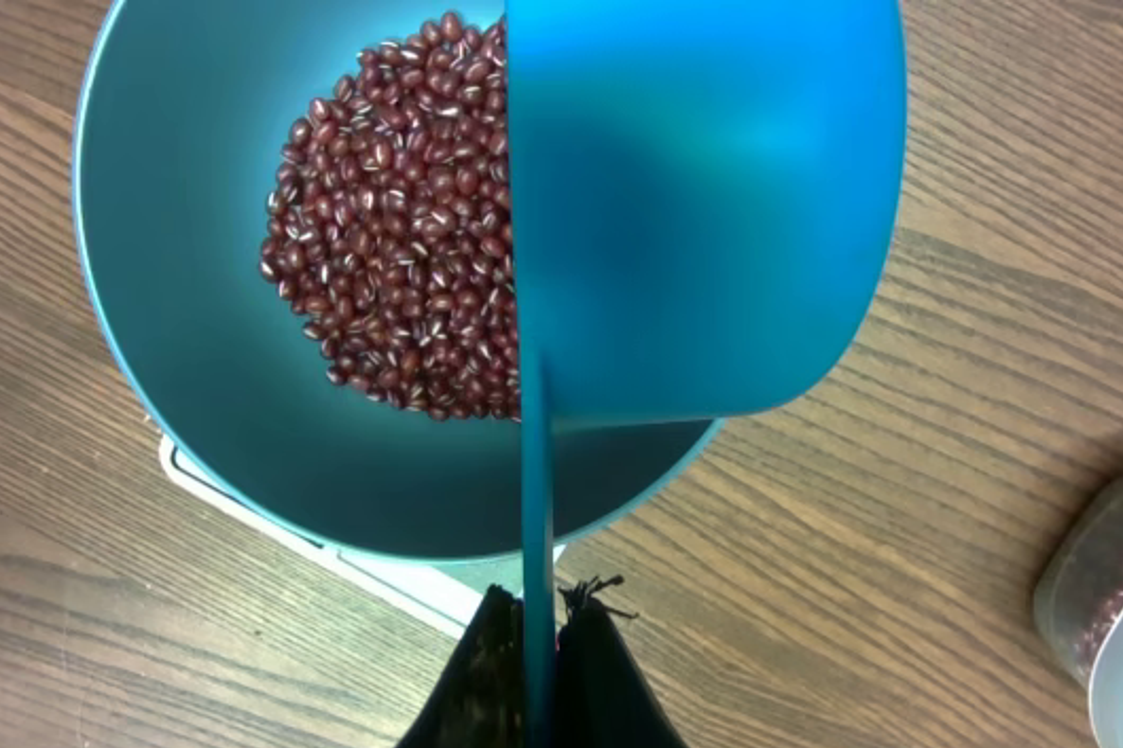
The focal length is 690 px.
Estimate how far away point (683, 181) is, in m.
0.093
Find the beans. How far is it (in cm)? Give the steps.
Position in the image: (399, 212)
Edges: (378, 46), (392, 406)
Size in pixels = √((392 − 378)² + (406 − 46)²) = 360 px
Physical size ≈ 10.7 cm
Distance from the camera = focal length × physical size / size in pixels = 690 × 10.7 / 360 = 20.5 cm
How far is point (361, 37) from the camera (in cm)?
20.0
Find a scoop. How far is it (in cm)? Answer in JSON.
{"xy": [706, 191], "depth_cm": 9.4}
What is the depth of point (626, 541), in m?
0.273
